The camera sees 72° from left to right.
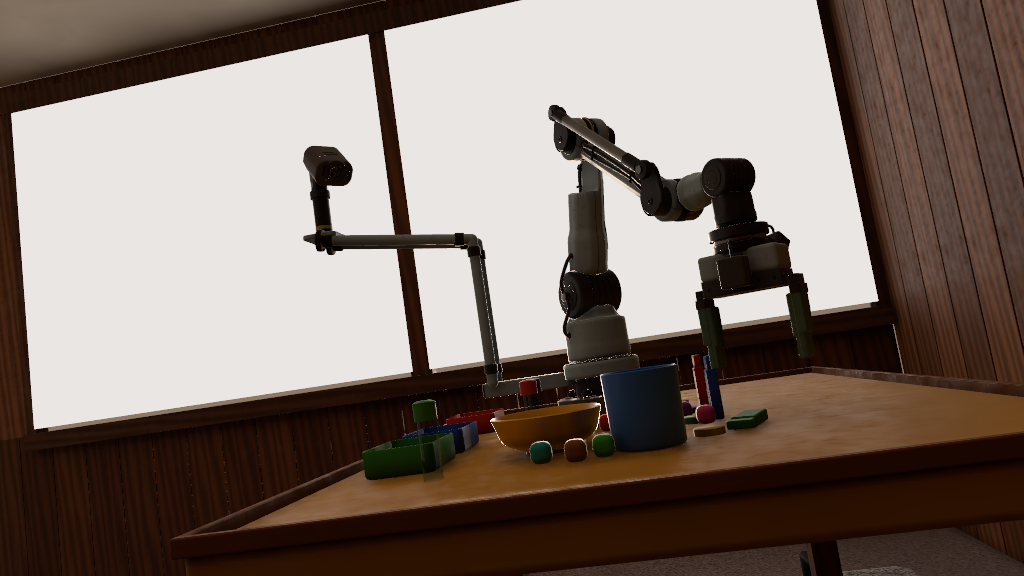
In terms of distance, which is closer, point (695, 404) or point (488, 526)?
point (488, 526)

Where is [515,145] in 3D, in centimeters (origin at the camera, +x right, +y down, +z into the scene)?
(1.6, -64.1, 317.9)

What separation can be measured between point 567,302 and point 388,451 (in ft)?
1.35

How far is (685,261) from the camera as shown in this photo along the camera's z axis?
3020 millimetres

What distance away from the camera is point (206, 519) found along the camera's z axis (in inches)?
129.32

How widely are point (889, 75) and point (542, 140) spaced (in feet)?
4.51

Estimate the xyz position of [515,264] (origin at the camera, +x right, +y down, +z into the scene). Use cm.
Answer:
(1.6, -10.4, 313.1)

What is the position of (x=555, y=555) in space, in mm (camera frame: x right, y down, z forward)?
(33, 204, 539)

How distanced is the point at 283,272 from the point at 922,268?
265.4 centimetres

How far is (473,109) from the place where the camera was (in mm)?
3223

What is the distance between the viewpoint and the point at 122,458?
11.074 ft

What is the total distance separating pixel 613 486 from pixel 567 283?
63.0 centimetres

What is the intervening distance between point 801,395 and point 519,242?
2109 millimetres

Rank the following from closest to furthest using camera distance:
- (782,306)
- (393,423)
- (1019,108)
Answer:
(1019,108), (782,306), (393,423)

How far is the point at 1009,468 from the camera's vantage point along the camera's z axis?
1.633 ft

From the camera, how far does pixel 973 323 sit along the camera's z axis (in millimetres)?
2256

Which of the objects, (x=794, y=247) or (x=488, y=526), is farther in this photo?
(x=794, y=247)

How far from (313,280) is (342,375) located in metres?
0.46

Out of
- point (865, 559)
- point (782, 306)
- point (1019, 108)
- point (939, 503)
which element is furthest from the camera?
point (782, 306)

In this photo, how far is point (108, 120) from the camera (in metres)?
3.50

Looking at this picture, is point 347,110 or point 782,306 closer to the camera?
point 782,306

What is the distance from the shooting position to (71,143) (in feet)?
11.57

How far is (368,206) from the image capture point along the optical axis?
3259 millimetres
